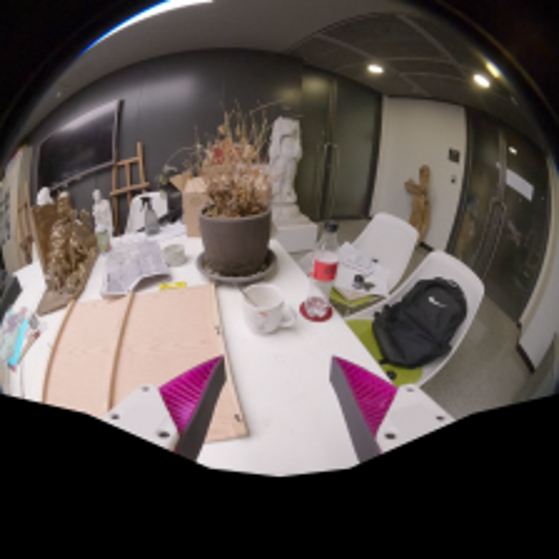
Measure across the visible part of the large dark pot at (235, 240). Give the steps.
Actual size ≈ 19.1 cm
Edge pixels: (202, 240), (267, 243)
Apparent size = √((267 − 202)² + (243 − 240)²) = 65 px
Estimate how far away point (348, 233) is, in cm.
318.4
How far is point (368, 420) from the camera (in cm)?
7.7
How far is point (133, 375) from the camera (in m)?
0.345
